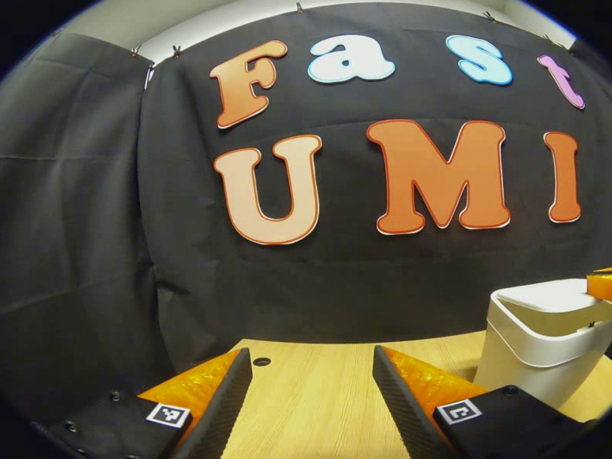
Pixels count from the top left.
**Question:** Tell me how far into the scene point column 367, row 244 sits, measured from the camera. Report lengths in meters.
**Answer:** 0.572 meters

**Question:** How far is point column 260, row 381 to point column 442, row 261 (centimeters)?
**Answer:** 53.6 centimeters

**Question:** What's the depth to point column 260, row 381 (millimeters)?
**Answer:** 452 millimeters

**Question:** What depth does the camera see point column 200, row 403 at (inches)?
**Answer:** 3.0 inches

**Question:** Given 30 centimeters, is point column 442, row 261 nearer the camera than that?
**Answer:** No

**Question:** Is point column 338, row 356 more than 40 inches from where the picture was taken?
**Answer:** No

